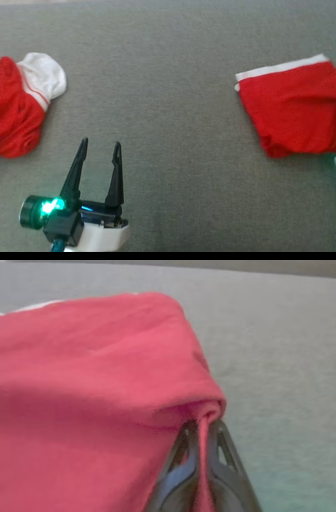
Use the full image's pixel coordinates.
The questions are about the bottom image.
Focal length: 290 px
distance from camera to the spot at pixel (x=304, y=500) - 12.0cm
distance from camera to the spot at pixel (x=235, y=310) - 23.2cm
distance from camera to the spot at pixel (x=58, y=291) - 26.4cm
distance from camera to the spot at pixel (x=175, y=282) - 27.4cm
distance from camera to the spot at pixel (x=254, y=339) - 20.3cm
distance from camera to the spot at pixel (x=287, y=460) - 13.4cm
